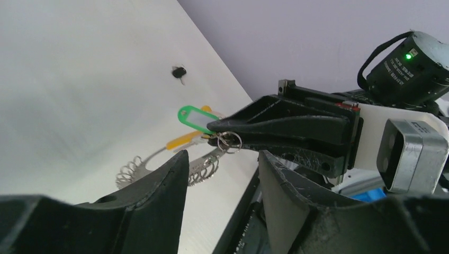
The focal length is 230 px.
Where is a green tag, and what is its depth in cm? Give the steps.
Location: (194, 116)
Edge pixels: (194, 128), (201, 109)
Span in the image = √((201 - 194)² + (128 - 109)²) = 20 px
True span ≈ 2.2 cm
Distance = focal length × true span / span in the image = 230 × 2.2 / 20 = 25.3 cm
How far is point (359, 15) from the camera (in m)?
0.617
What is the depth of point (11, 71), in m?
0.297
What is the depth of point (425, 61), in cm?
18.9
